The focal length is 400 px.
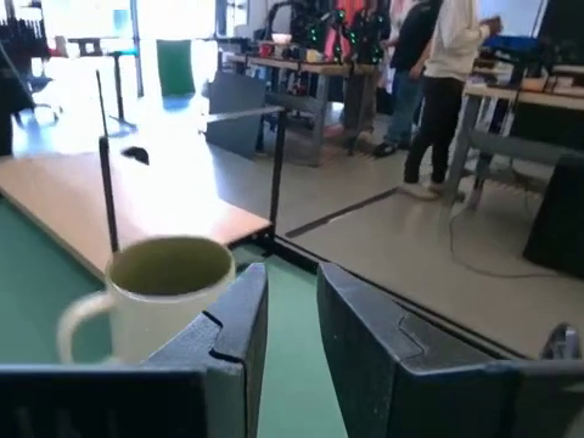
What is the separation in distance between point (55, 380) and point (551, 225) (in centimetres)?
244.5

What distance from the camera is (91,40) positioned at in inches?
116.92

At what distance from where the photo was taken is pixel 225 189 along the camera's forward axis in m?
2.36

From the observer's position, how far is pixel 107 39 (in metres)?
3.08

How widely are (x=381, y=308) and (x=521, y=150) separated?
240.7 cm

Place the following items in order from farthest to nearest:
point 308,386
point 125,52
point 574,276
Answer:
point 125,52 > point 574,276 > point 308,386

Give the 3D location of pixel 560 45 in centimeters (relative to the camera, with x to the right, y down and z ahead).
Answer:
(137.3, -89.0, 212.3)

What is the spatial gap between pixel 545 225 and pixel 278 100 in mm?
1778

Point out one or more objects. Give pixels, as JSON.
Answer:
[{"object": "olive mug", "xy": [168, 298]}]

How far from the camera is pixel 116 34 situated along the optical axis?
3127mm

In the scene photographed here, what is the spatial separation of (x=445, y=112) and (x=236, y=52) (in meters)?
1.46

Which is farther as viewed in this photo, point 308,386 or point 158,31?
point 158,31

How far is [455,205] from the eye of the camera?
277.8 cm

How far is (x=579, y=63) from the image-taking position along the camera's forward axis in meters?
2.59

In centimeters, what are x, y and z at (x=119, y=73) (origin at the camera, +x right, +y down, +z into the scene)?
(-138.6, -116.9, 309.5)

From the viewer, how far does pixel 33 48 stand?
272.3 cm

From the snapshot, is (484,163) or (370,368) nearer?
(370,368)

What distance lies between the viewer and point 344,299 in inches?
3.31
